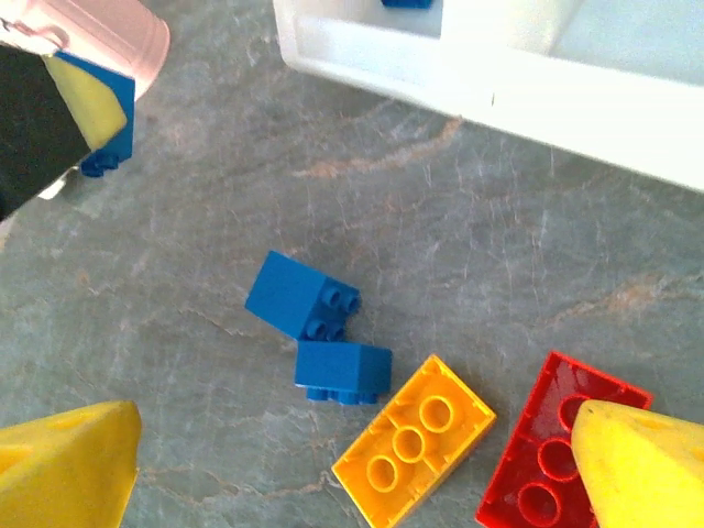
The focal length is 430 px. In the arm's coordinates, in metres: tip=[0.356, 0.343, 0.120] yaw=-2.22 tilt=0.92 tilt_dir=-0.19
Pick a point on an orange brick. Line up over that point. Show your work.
Orange brick: at (413, 441)
Going straight down, the gripper lands at: (468, 418)
Offset right in the image ~ -0.023 m
Offset up in the image ~ -0.008 m
Image right, in the arm's axes = (cos(yaw), sin(yaw)) = (cos(-2.22), sin(-2.22)) = (-0.605, -0.797)
Image up, in the arm's axes = (-sin(yaw), cos(yaw)) = (0.797, -0.605)
Move = offset right * image right + offset up * image up = -0.023 * (-0.605, -0.797) + (-0.008) * (0.797, -0.605) = (0.008, 0.023) m
Goal = tip + move = (0.356, 0.343) + (0.008, 0.023) = (0.364, 0.366) m
Length of the move = sqrt(0.008**2 + 0.023**2) = 0.024 m
Lined up already (within 0.02 m)? 0.024 >= 0.02, so no
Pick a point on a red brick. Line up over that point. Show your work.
Red brick: at (556, 441)
Going straight down, the gripper lands at: (468, 418)
Offset right in the image ~ 0.029 m
Offset up in the image ~ -0.007 m
Image right, in the arm's axes = (cos(yaw), sin(yaw)) = (cos(-2.22), sin(-2.22)) = (-0.605, -0.797)
Image up, in the arm's axes = (-sin(yaw), cos(yaw)) = (0.797, -0.605)
Move = offset right * image right + offset up * image up = 0.029 * (-0.605, -0.797) + (-0.007) * (0.797, -0.605) = (-0.023, -0.019) m
Goal = tip + move = (0.356, 0.343) + (-0.023, -0.019) = (0.333, 0.324) m
Length of the move = sqrt((-0.023)**2 + (-0.019)**2) = 0.030 m
Lined up already (within 0.02 m)? 0.030 >= 0.02, so no
